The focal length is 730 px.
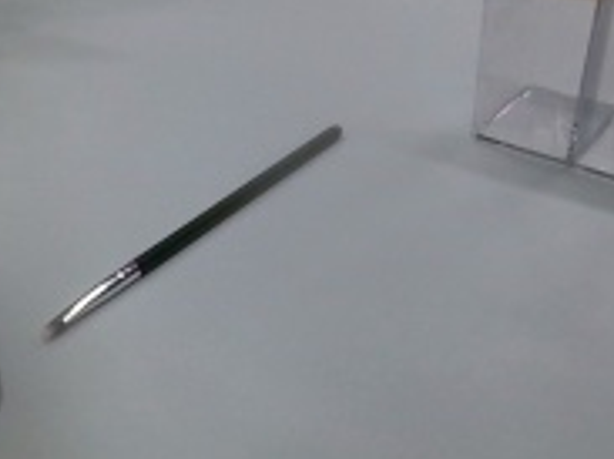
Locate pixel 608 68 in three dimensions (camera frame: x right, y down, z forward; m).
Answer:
(0.104, -0.056, 0.255)

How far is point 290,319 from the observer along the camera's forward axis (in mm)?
225

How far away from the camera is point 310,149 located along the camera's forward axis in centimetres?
29.8

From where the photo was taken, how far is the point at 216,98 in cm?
34.5

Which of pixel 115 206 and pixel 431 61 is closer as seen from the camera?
pixel 115 206

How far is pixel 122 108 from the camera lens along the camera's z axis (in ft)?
1.120

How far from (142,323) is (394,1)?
11.11 inches

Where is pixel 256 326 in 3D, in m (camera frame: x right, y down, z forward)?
(-0.016, 0.030, 0.224)

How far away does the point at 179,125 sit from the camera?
325 mm

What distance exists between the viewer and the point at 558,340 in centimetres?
21.3

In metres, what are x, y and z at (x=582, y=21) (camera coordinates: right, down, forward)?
(0.094, -0.071, 0.252)

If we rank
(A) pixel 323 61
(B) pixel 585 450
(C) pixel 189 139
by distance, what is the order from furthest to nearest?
(A) pixel 323 61, (C) pixel 189 139, (B) pixel 585 450

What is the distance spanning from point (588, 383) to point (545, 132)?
0.378 feet

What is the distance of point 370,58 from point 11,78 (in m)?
0.187

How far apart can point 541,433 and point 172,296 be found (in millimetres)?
118

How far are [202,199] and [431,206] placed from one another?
0.282 feet

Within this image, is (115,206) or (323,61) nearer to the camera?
(115,206)

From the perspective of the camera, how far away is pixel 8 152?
0.314m

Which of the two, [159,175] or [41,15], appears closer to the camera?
[159,175]

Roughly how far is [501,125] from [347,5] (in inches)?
6.88

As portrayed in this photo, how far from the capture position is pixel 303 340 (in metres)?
0.218

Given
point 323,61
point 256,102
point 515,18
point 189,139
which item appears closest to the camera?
point 515,18

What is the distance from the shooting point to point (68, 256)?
25.4cm
